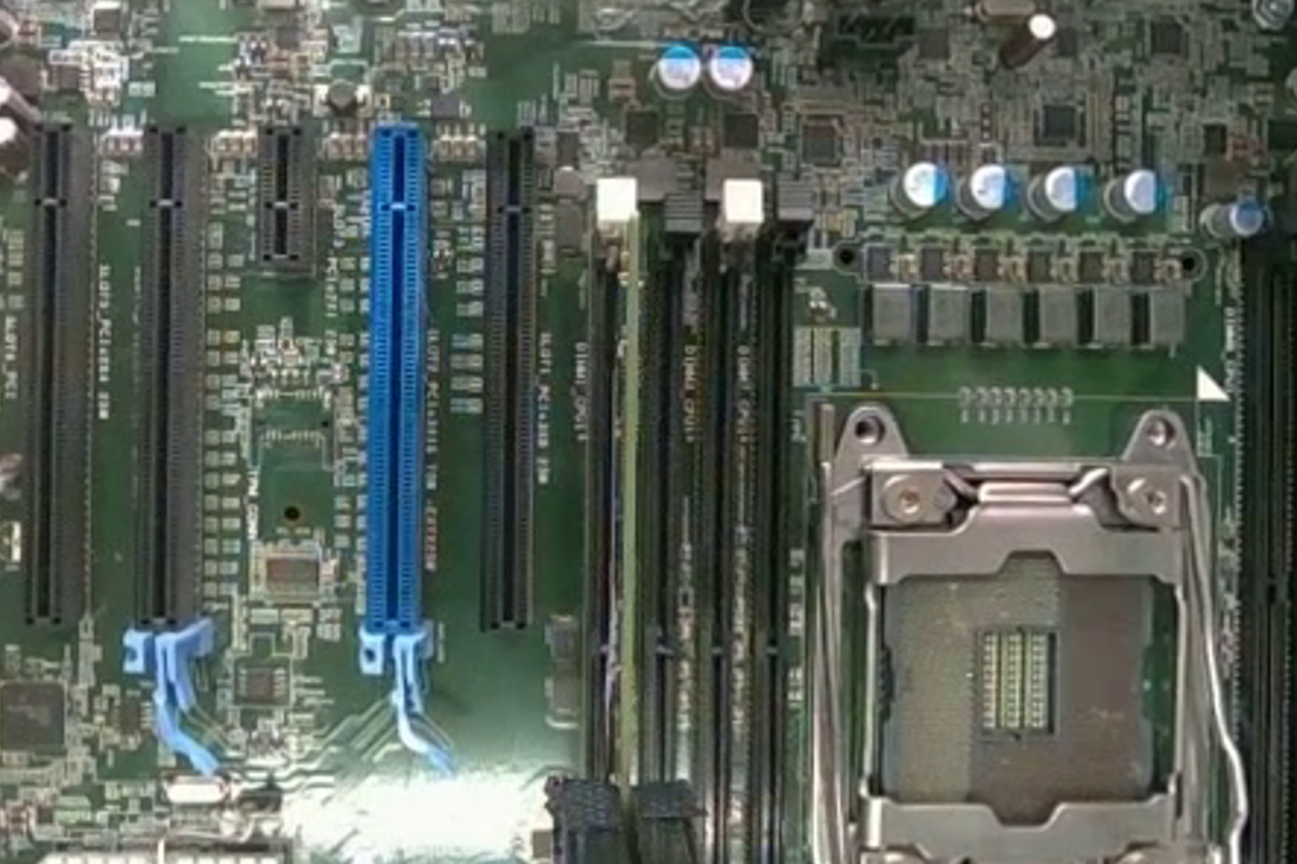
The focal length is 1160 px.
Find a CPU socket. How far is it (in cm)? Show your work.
Location: (1020, 739)
Edge pixels: (811, 675), (1218, 683)
Apparent span = √((1218 − 811)² + (683 − 675)²) = 407 px
Actual span ≈ 7.8 cm
Depth = focal length × actual span / apparent span = 1160 × 7.8 / 407 = 22.2 cm
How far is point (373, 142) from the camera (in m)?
0.204
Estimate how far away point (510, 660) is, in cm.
21.3
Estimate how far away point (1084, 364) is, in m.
0.218
